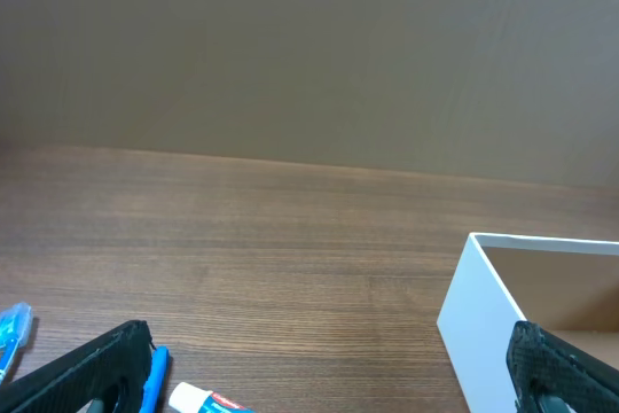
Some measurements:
Prompt: On which side, left or right, of the fingers is the blue toothbrush at pixel (x=5, y=334)?
Response: Confirmed: left.

Prompt: Say the depth of the blue toothbrush at pixel (x=5, y=334). (in mm)
Response: 267 mm.

